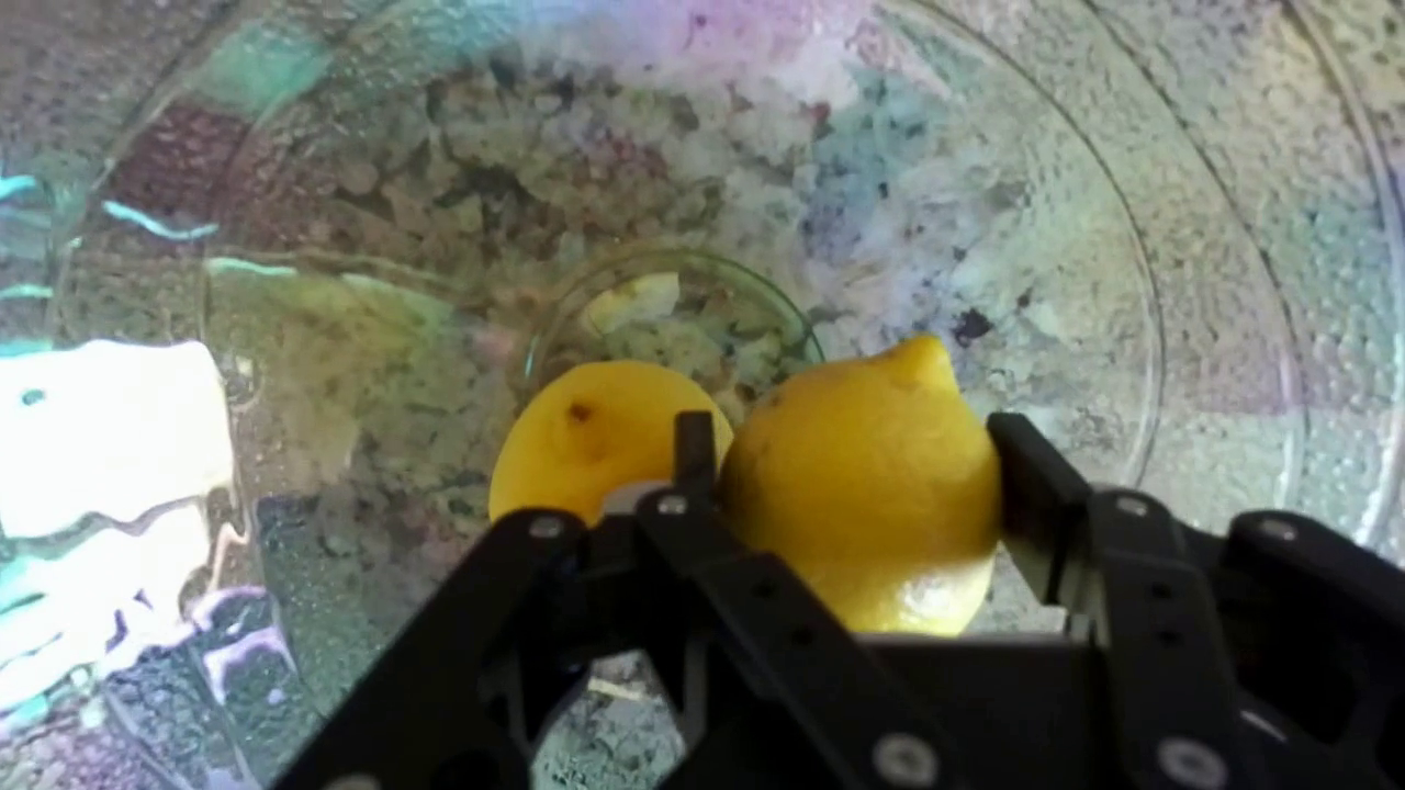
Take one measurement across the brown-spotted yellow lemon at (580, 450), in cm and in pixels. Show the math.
Actual span ≈ 5.4 cm
Opposite edges: (488, 500), (700, 387)
Apparent span = √((700 - 488)² + (500 - 387)²) = 240 px
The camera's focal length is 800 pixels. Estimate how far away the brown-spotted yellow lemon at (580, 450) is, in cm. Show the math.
Depth = focal length × actual span / apparent span = 800 × 5.4 / 240 = 18.0 cm
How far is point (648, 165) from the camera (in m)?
0.219
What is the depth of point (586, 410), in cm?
17.6
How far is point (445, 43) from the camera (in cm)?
21.4
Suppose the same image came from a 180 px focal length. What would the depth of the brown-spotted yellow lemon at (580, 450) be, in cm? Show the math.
Depth = focal length × actual span / apparent span = 180 × 5.4 / 240 = 4.1 cm
